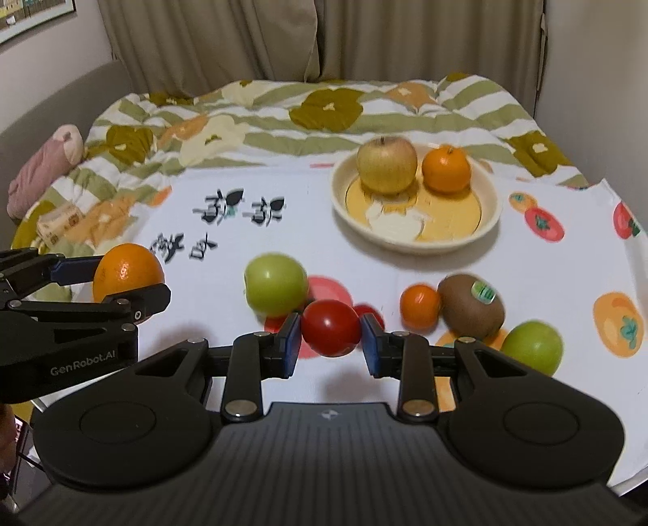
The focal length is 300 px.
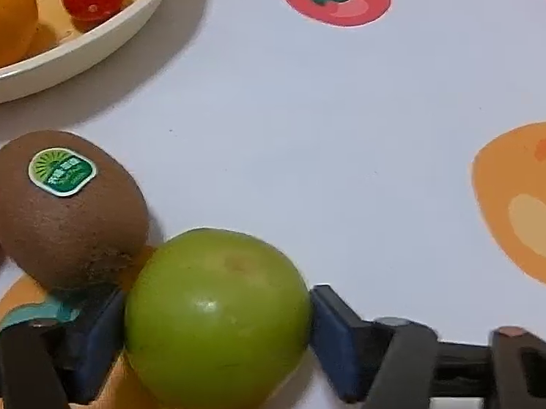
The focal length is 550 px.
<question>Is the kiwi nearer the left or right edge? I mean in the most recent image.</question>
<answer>Left.</answer>
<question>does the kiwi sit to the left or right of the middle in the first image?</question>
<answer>Right.</answer>
